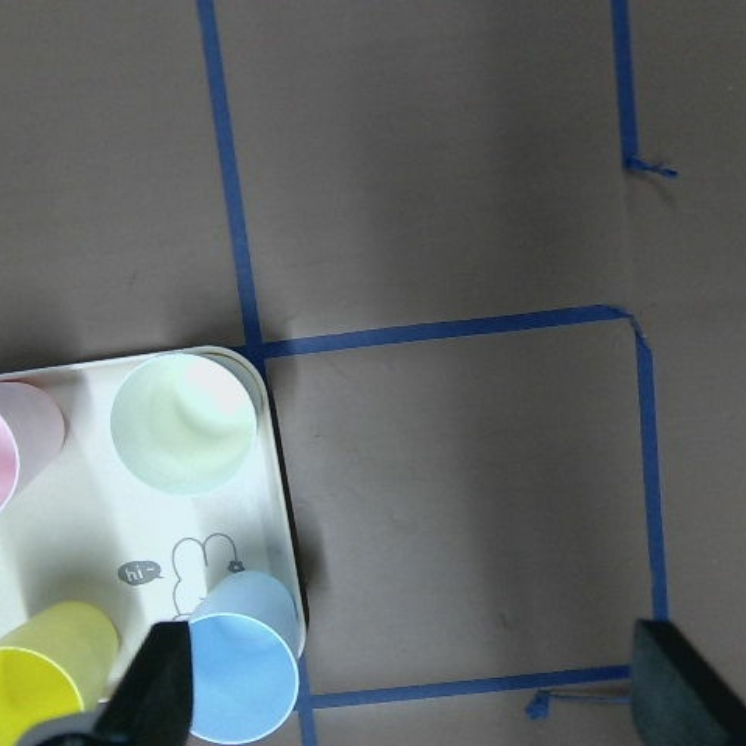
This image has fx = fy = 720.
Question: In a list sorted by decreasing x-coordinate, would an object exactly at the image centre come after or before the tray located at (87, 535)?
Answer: before

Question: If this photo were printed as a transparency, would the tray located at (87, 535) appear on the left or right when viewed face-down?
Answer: right

